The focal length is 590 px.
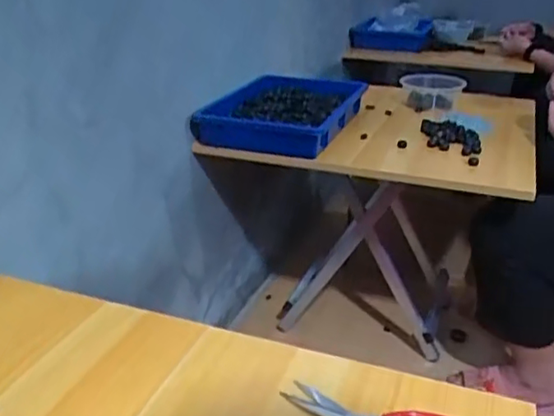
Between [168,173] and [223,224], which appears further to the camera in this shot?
[223,224]

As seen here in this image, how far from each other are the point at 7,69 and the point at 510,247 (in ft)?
2.754

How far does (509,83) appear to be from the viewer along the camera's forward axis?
1.773 m

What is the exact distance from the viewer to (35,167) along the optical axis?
0.778 meters

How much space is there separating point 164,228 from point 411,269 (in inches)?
28.50

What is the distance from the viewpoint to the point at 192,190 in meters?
1.179

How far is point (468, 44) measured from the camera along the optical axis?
2051 mm

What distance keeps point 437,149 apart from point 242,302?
2.135ft

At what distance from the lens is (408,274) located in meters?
1.546

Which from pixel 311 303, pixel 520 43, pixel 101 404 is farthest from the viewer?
pixel 520 43

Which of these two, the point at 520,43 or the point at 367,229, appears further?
the point at 520,43

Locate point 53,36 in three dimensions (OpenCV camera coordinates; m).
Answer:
(-0.272, -0.208, 0.718)

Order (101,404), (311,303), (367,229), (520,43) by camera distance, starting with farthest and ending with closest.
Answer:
(520,43) > (311,303) > (367,229) > (101,404)

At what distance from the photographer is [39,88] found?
742 millimetres

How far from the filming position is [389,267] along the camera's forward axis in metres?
1.351

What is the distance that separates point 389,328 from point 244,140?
68.0 centimetres

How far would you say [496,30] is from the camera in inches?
84.81

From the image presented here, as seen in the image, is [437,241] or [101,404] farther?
[437,241]

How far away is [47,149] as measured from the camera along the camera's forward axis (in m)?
0.786

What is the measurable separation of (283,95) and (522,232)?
1.800ft

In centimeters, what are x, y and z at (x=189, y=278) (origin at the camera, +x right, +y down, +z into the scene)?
(-18.3, 14.7, 123.8)

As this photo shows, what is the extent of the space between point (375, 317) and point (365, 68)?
96.8 cm

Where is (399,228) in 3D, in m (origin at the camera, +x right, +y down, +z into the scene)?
(0.296, 0.049, 1.428)
